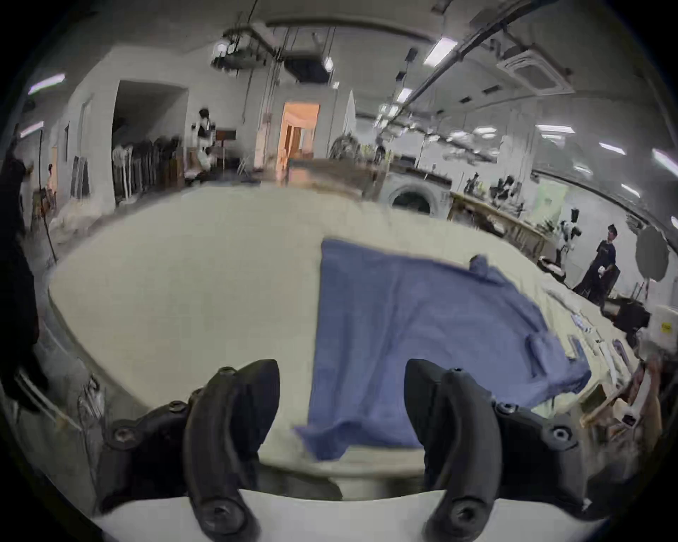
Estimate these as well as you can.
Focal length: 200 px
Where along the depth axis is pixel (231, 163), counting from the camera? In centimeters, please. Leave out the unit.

435.6

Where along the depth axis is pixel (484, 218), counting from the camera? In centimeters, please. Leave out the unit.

369.8

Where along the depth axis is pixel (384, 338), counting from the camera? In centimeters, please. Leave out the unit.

28.8

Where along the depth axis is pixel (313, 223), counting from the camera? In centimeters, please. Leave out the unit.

60.8

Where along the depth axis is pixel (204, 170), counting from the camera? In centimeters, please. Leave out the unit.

275.8

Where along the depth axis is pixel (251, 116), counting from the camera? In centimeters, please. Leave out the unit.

433.8

